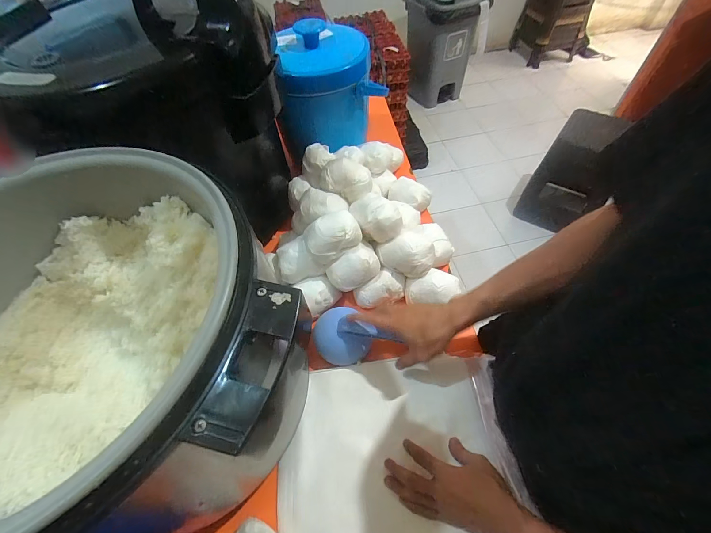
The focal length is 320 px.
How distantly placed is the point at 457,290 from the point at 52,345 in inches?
22.89

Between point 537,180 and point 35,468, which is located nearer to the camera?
point 35,468

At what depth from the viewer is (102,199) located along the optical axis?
387 millimetres

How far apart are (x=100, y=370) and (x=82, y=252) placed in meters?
0.151

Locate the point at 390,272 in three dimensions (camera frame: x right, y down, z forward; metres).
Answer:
(0.061, 0.011, 0.566)

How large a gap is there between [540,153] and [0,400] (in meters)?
2.572

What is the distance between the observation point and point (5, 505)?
11.57 inches

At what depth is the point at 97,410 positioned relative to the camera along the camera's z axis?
38.0 cm

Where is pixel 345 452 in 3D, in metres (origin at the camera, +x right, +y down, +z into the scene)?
(-0.014, 0.266, 0.464)

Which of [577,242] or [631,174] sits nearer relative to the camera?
[577,242]

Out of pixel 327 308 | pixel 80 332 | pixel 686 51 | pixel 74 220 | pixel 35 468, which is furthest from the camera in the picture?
pixel 686 51

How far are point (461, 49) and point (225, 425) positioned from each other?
2.919 meters

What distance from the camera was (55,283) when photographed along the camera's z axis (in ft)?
1.352

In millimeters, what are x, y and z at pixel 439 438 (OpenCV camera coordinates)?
(120, 245, 462)

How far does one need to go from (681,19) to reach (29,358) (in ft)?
7.875

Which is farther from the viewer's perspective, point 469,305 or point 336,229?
point 336,229

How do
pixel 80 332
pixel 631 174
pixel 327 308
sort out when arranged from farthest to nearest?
pixel 631 174 > pixel 327 308 > pixel 80 332

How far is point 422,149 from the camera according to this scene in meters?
2.087

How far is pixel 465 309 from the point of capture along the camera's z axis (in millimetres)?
420

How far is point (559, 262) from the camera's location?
390 mm

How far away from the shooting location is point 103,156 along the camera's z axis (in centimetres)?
35.0

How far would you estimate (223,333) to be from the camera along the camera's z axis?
24.2 centimetres

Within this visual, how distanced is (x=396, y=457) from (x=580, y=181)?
1936mm
